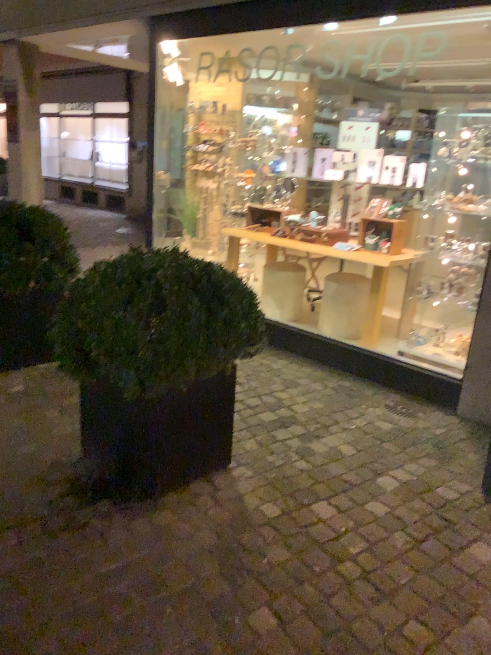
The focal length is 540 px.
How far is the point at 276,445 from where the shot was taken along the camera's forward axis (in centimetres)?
267

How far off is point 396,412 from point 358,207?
2.07 m

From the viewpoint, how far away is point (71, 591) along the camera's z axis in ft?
5.63

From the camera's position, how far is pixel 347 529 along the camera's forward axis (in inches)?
81.5

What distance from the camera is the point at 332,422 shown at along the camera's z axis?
9.63 ft

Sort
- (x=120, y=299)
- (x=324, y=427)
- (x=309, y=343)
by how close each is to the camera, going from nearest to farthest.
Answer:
(x=120, y=299) < (x=324, y=427) < (x=309, y=343)

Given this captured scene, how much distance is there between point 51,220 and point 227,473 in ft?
6.49

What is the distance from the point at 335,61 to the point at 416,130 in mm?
835

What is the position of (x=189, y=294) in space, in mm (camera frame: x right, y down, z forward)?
(-205, -96, 2000)

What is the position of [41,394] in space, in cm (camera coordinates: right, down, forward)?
(-115, 41, 304)

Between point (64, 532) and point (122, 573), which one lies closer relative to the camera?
point (122, 573)

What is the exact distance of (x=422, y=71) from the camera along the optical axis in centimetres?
312

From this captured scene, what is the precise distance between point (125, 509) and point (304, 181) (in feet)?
11.7

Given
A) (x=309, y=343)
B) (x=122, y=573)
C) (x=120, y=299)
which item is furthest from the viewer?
(x=309, y=343)

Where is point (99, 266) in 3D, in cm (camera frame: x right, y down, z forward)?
(-57, -21, 214)

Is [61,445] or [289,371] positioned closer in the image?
[61,445]

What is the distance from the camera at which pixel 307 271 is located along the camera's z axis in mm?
4746

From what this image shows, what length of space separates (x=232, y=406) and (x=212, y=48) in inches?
108

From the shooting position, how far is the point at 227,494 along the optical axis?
226 centimetres

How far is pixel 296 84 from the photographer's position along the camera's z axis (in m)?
3.71

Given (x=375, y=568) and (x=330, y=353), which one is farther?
(x=330, y=353)

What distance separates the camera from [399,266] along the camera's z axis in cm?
419

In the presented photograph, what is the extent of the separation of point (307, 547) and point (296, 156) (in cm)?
358
